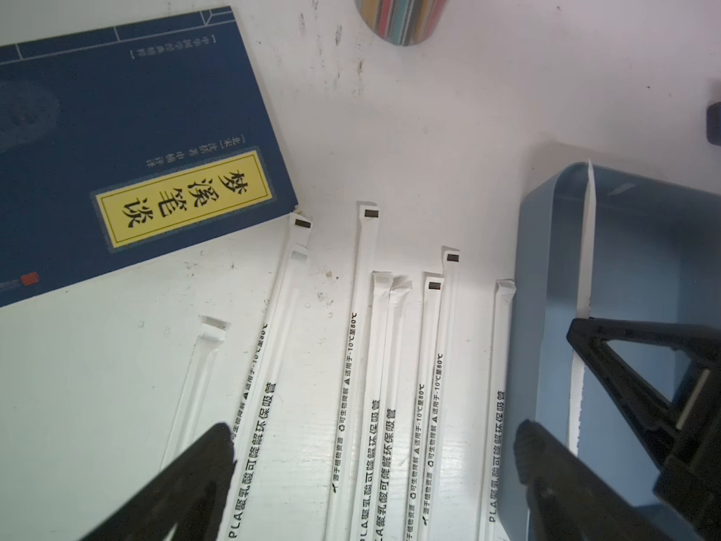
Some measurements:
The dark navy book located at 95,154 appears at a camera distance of 184 mm.
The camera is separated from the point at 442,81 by 227 mm.
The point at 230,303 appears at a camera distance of 202 mm.
